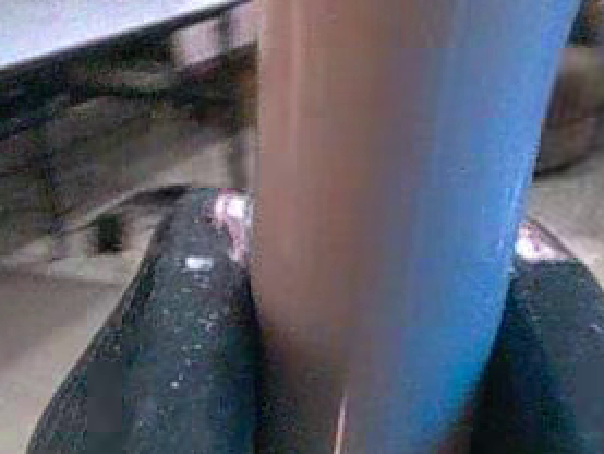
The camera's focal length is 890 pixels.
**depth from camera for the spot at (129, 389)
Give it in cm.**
Roughly 6.2 centimetres.

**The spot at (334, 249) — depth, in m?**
It's 0.061 metres away.

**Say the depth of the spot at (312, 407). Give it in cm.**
Roughly 6.9 centimetres.

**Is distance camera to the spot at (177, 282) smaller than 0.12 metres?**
yes

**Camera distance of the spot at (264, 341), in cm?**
The spot at (264, 341) sits about 7.0 centimetres away.

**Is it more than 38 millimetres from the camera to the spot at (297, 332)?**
yes

